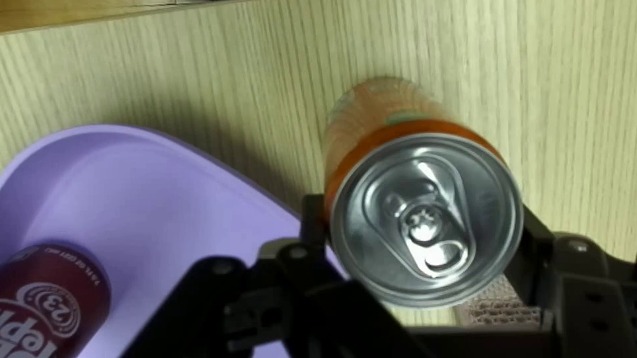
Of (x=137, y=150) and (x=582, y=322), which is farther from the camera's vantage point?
(x=137, y=150)

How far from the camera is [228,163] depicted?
0.785ft

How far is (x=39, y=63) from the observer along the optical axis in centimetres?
22.4

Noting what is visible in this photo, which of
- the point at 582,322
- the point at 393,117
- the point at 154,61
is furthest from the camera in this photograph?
the point at 154,61

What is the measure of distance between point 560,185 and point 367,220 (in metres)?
0.14

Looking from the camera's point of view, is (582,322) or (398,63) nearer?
(582,322)

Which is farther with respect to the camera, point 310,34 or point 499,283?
point 499,283

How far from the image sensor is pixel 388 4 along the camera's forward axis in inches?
8.42

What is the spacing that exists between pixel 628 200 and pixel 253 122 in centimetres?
19.2

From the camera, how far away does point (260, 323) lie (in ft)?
0.38

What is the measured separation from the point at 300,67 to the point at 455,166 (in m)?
0.11

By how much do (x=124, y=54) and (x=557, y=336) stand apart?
0.21 metres

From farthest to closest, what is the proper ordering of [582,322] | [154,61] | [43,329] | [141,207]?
[141,207]
[154,61]
[43,329]
[582,322]

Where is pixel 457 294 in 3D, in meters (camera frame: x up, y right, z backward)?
(-0.035, 0.042, -0.147)

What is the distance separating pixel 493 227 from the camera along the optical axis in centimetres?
14.1

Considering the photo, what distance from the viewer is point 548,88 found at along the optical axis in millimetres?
225

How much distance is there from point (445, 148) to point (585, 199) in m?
0.14

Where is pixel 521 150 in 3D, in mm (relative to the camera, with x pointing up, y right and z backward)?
(14, 99, -235)

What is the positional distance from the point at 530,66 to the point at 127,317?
9.58 inches

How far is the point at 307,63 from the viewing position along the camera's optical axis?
0.732ft

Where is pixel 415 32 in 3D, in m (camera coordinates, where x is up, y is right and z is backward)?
(0.067, 0.044, -0.218)

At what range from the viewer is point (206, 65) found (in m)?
0.22

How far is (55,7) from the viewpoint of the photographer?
0.91 metres
